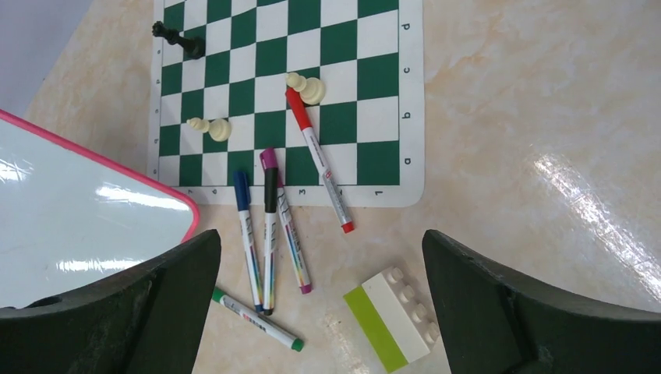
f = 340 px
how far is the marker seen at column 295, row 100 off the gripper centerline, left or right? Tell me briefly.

Just about 28 millimeters left.

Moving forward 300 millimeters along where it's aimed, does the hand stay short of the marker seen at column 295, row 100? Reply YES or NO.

NO.

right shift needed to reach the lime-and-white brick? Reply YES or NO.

YES.

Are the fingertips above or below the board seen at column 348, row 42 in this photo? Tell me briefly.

The fingertips appear below the board seen at column 348, row 42 in the photo.

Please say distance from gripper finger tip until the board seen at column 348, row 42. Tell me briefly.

217 millimeters from the fingertips.

